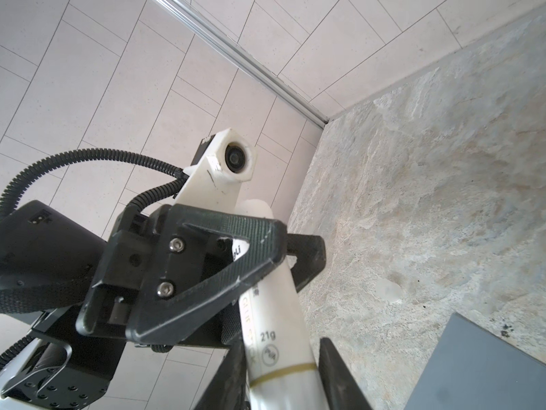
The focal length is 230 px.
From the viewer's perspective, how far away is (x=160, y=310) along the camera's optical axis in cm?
10.1

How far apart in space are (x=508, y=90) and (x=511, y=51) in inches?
2.60

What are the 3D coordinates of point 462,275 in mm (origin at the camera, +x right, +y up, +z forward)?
(220, -76, 256)

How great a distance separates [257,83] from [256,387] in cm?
75.6

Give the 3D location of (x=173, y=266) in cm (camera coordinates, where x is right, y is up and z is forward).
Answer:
(-5.0, -2.9, 11.5)

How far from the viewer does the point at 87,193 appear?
57.5 centimetres

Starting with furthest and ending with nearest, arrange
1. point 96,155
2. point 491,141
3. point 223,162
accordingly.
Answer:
1. point 491,141
2. point 223,162
3. point 96,155

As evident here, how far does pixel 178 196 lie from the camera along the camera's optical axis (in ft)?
0.520

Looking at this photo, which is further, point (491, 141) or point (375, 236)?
point (375, 236)

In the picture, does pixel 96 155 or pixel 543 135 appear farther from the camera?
pixel 543 135

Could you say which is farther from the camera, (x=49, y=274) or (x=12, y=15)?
(x=12, y=15)

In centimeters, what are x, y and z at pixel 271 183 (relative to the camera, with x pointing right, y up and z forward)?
(-0.6, 6.0, 74.4)

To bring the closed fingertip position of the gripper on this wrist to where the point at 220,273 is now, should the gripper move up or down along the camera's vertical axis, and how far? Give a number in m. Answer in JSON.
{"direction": "up", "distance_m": 0.030}

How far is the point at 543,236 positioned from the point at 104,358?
411 millimetres

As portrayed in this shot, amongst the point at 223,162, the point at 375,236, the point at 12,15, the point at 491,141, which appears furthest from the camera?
the point at 12,15

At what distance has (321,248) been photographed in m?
0.107

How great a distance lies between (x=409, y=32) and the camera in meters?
0.446

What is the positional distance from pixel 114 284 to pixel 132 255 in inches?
0.62

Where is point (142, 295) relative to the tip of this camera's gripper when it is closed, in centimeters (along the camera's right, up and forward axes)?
(-6.5, 1.5, 2.1)

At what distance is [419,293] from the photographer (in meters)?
0.287

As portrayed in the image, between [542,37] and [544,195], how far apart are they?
21.1 centimetres

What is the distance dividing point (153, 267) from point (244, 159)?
4.00 inches

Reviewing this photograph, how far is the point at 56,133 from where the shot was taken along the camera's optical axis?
553 millimetres

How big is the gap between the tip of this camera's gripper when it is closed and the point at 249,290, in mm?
26

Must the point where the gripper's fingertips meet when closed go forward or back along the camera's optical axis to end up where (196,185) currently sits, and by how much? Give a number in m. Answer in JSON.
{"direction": "forward", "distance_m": 0.074}

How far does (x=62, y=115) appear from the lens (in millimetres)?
557

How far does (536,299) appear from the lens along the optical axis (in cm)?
19.9
